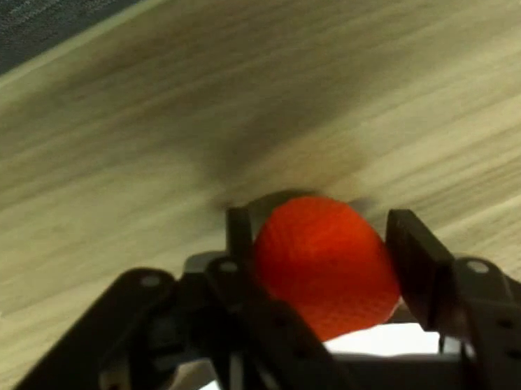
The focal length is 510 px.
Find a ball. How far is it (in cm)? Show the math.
Pixel: (328, 265)
Opposite edges: (270, 214), (386, 319)
Size in the image = sqrt((386 - 270)^2 + (319 - 214)^2) = 156 px
Physical size ≈ 4.6 cm
Depth = focal length * physical size / size in the image = 510 * 4.6 / 156 = 15.0 cm
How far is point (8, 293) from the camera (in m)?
0.187
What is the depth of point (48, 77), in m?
0.151
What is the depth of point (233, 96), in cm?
16.2
